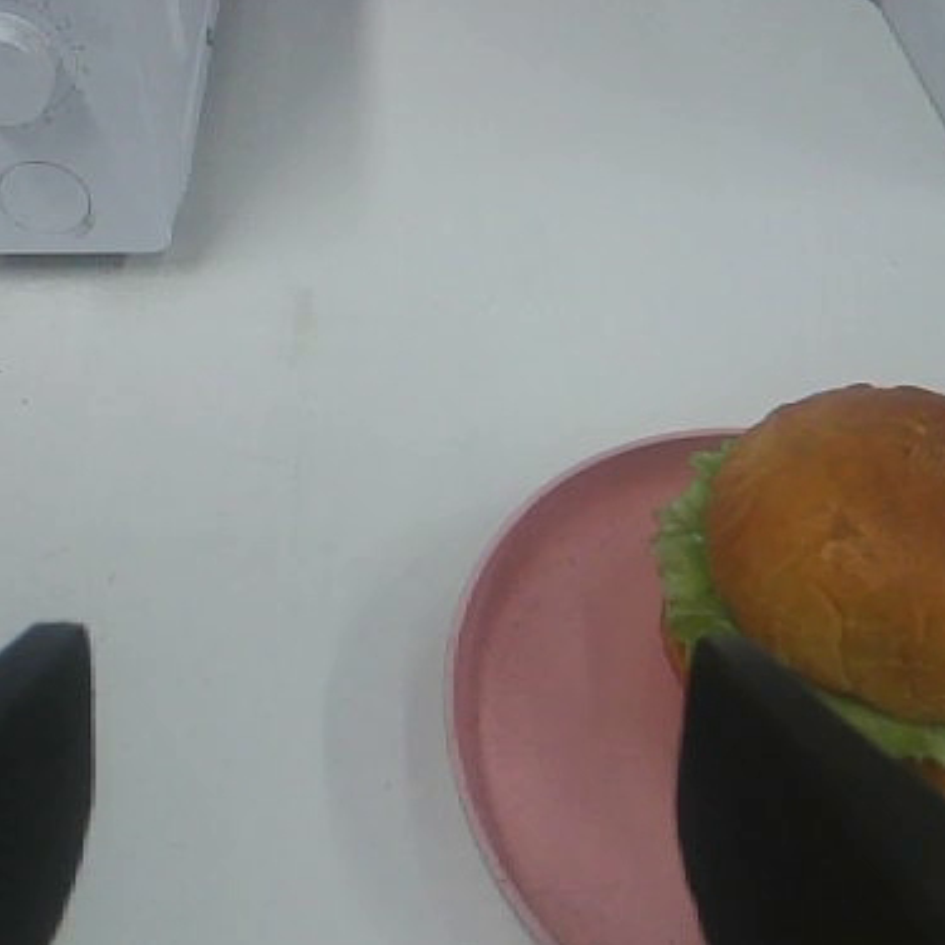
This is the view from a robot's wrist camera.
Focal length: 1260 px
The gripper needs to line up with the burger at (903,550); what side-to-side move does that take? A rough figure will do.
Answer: 12 cm right.
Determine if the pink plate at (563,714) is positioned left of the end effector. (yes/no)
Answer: No.
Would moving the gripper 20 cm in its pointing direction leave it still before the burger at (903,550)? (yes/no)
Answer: No.
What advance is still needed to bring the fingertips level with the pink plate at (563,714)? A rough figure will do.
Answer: Around 20 cm.
